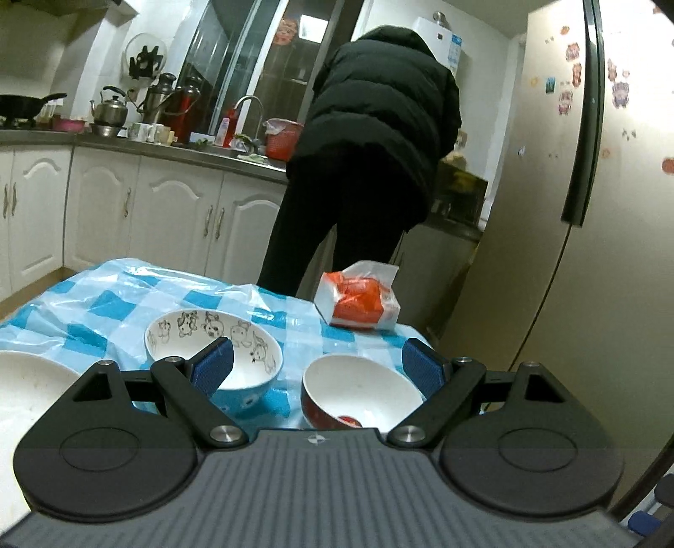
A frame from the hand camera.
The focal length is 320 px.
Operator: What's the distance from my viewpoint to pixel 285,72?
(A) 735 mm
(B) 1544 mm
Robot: B
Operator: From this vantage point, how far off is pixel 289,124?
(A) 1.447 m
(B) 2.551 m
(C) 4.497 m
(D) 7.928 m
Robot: A
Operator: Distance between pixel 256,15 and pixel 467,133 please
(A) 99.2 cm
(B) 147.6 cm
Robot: B
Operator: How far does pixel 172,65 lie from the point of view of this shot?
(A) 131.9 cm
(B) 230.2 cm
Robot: A
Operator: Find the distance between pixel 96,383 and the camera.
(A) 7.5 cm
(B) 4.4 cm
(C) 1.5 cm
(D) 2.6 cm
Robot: A
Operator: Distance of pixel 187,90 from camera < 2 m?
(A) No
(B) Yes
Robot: B
